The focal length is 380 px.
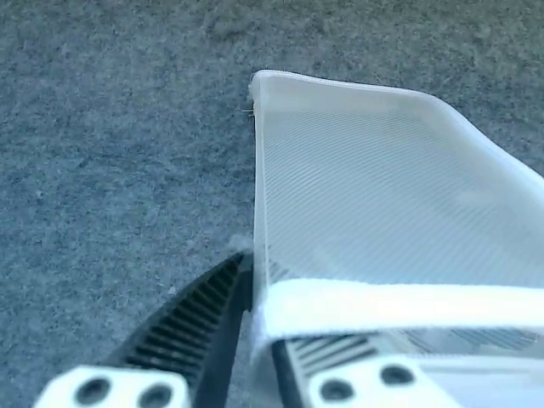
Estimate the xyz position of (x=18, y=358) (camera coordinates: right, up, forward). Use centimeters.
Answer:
(-16.1, -9.9, 24.5)

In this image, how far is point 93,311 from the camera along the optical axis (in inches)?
9.86

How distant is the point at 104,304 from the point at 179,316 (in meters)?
0.182

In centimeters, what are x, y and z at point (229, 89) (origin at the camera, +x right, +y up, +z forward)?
(-3.0, 8.4, 28.4)

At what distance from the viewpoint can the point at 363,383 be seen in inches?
2.80

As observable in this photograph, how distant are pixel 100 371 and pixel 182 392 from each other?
17 mm

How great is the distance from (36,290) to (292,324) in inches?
9.06

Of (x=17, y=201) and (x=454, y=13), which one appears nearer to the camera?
(x=17, y=201)

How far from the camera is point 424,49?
0.953 ft

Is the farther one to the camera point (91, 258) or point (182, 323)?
point (91, 258)

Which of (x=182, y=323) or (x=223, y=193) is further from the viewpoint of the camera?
(x=223, y=193)

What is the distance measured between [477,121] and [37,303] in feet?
1.072

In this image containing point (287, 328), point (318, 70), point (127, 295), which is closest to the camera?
point (287, 328)

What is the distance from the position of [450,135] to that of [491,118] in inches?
1.59

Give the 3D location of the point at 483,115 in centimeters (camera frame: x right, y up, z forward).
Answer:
(15.3, 6.3, 27.8)

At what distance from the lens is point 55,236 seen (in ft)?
0.860

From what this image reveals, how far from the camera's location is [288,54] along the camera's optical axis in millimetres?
290

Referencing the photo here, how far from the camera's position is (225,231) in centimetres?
26.0

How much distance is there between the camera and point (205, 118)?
0.280 meters

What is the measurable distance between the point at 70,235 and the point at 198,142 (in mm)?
107

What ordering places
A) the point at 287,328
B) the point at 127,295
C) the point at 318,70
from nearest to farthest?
the point at 287,328 < the point at 127,295 < the point at 318,70

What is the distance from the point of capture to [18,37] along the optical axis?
289 millimetres

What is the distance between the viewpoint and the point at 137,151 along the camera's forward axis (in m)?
0.275
